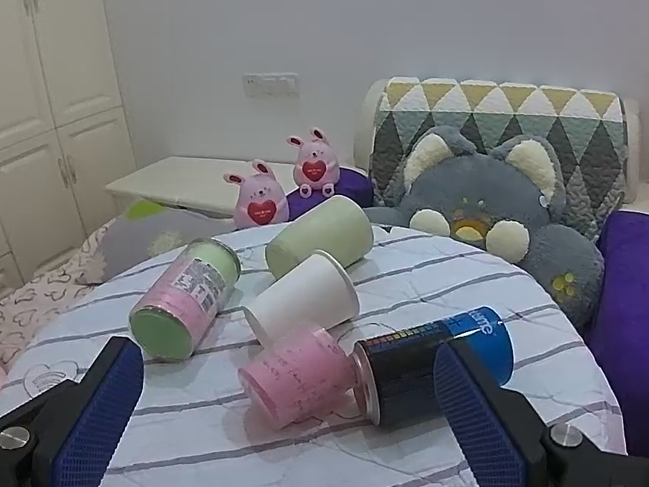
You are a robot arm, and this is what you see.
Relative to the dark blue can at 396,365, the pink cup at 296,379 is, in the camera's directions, 66 mm left, 13 mm down and 17 mm forward.
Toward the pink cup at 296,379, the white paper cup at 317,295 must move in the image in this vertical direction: down.
